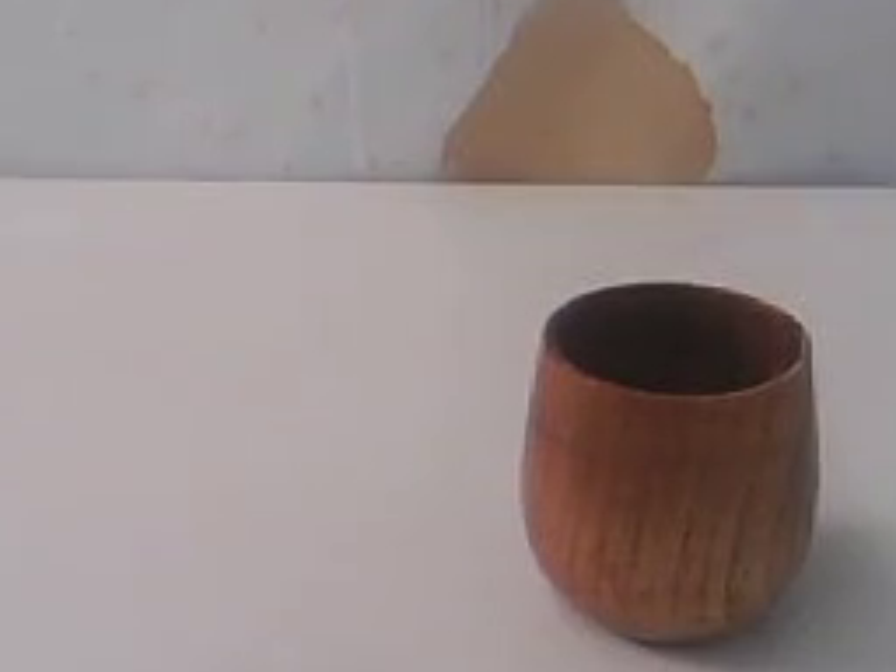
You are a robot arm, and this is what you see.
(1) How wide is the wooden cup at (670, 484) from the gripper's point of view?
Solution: Approx. 7.2 cm.
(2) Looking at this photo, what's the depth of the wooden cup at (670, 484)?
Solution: Approx. 41.8 cm.
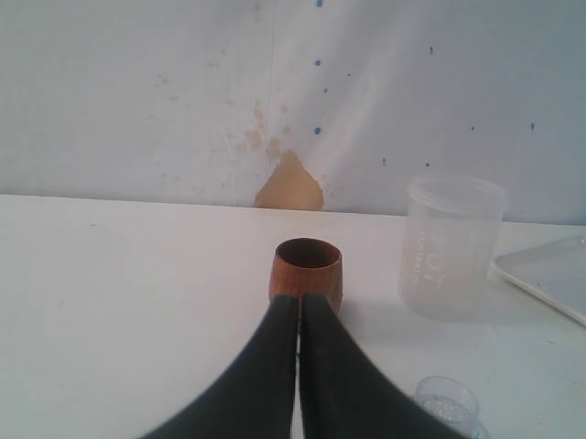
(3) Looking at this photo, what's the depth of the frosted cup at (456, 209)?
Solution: Approx. 44.2 cm.
